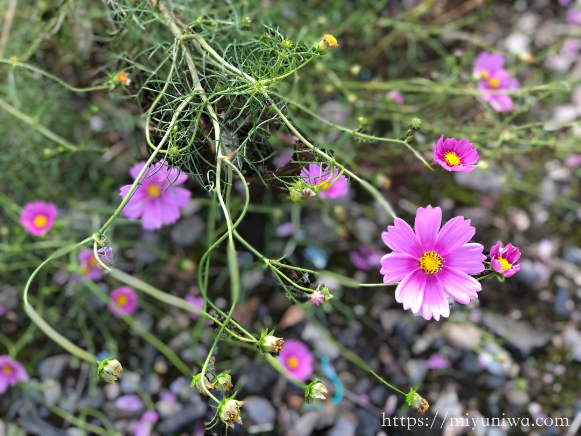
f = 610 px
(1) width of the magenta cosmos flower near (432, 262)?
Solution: I'd put it at 62 mm.
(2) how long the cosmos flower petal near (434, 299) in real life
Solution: It measures roughly 26 mm.
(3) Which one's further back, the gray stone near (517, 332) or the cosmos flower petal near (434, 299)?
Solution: It's the gray stone.
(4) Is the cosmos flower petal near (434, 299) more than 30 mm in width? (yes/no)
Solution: no
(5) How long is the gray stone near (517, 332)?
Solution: 55 mm or so.
